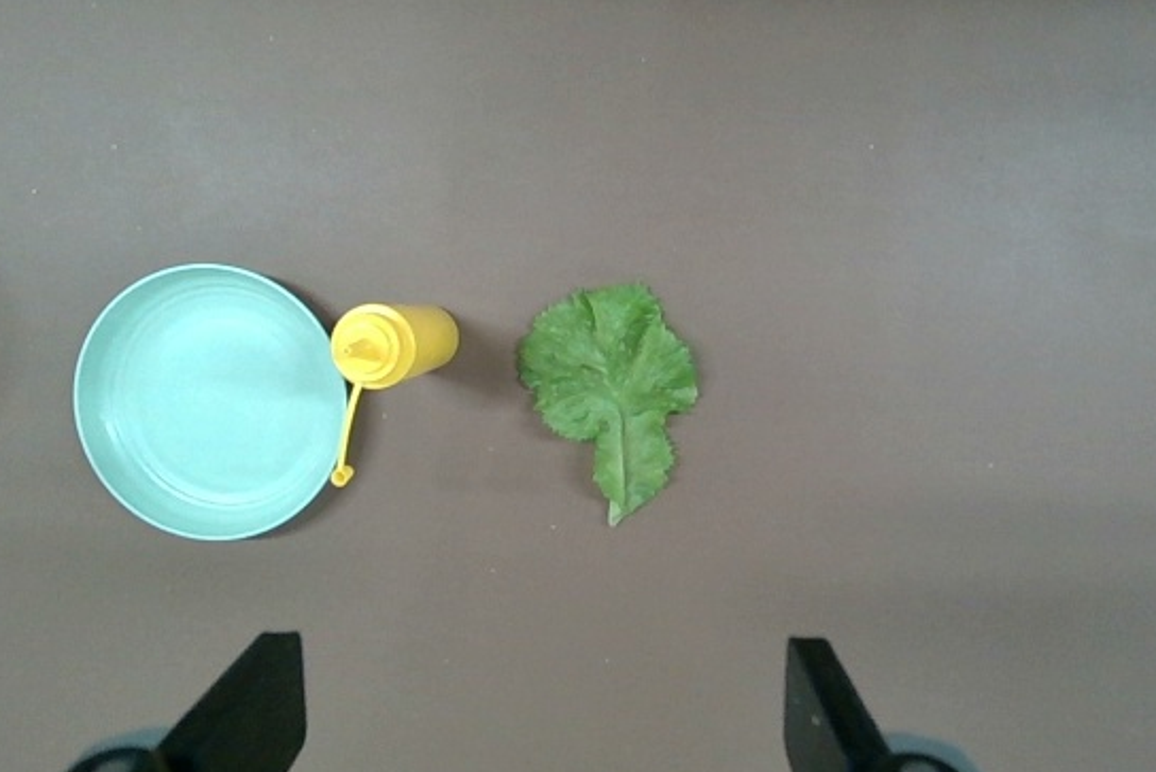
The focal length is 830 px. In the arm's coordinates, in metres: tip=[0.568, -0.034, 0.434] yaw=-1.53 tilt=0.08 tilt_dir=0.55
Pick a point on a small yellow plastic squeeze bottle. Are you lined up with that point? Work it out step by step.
Small yellow plastic squeeze bottle: pixel (394, 347)
Spot straight below the gripper: (609, 412)
Offset right in the image ≈ -0.112 m
Offset up in the image ≈ 0.053 m
Image right, in the arm's axes = (cos(yaw), sin(yaw)) = (cos(-1.53), sin(-1.53)) = (0.041, -0.999)
Image up, in the arm's axes = (-sin(yaw), cos(yaw)) = (0.999, 0.041)
Move = offset right * image right + offset up * image up = -0.112 * (0.041, -0.999) + 0.053 * (0.999, 0.041) = (0.048, 0.114) m
Goal = tip + move = (0.568, -0.034) + (0.048, 0.114) = (0.616, 0.080) m
Length of the move = sqrt(0.048^2 + 0.114^2) = 0.124 m
Lined up (within 0.02 m)? 0.124 >= 0.02, so no
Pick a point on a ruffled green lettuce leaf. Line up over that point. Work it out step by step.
Ruffled green lettuce leaf: pixel (606, 386)
Spot straight below the gripper: (609, 412)
Offset right in the image ≈ -0.001 m
Offset up in the image ≈ 0.018 m
Image right, in the arm's axes = (cos(yaw), sin(yaw)) = (cos(-1.53), sin(-1.53)) = (0.041, -0.999)
Image up, in the arm's axes = (-sin(yaw), cos(yaw)) = (0.999, 0.041)
Move = offset right * image right + offset up * image up = -0.001 * (0.041, -0.999) + 0.018 * (0.999, 0.041) = (0.018, 0.002) m
Goal = tip + move = (0.568, -0.034) + (0.018, 0.002) = (0.586, -0.032) m
Length of the move = sqrt(0.018^2 + 0.002^2) = 0.018 m
Already lined up (within 0.02 m)? 0.018 < 0.02, so yes
